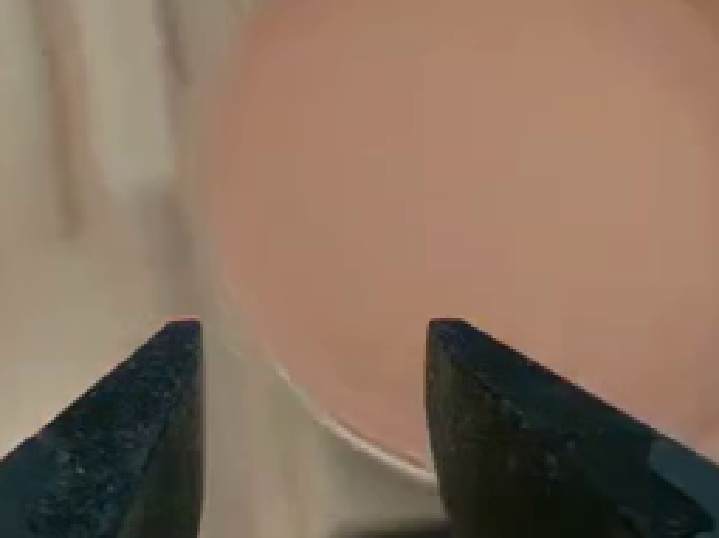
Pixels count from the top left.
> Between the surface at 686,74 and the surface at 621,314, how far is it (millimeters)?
84 millimeters
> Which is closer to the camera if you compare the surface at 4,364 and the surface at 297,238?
the surface at 297,238
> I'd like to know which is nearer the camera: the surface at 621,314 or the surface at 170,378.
the surface at 170,378
